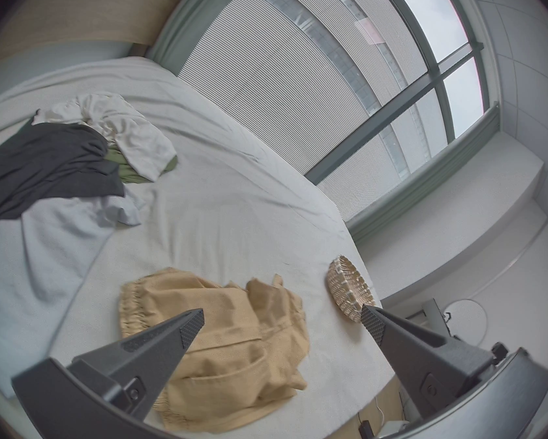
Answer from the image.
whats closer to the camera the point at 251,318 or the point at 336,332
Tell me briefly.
The point at 251,318 is closer to the camera.
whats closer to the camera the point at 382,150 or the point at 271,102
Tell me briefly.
The point at 271,102 is closer to the camera.
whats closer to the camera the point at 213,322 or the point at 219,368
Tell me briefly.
The point at 219,368 is closer to the camera.
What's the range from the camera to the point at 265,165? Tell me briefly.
It's about 0.859 m away.
